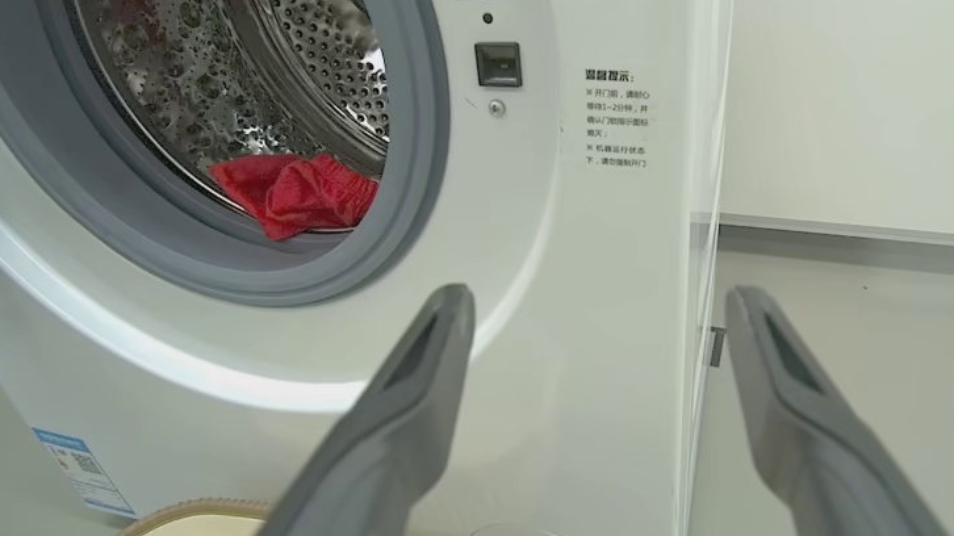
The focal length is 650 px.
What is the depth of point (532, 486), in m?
0.422
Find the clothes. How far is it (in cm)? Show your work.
Location: (300, 195)
Opposite edges: (294, 154), (294, 237)
Size in the image = 237 - 154 = 83 px
True size ≈ 6.0 cm
Distance = focal length · true size / size in the image = 650 · 6.0 / 83 = 47.0 cm
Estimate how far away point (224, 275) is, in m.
0.416
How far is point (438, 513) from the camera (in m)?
0.463
